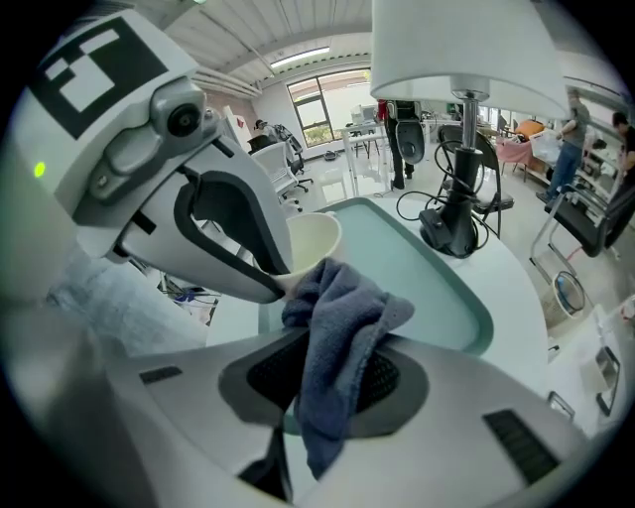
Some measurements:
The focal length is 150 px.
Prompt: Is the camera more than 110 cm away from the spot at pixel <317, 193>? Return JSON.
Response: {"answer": true}

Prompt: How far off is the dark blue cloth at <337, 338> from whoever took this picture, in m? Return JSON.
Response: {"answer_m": 0.072}

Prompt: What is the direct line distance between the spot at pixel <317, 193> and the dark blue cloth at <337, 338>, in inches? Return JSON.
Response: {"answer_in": 87.9}

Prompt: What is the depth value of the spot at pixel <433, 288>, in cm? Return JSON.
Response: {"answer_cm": 15.7}

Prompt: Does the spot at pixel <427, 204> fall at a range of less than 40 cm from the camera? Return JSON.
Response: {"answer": true}

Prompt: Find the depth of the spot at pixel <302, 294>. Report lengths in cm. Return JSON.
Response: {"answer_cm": 11.2}

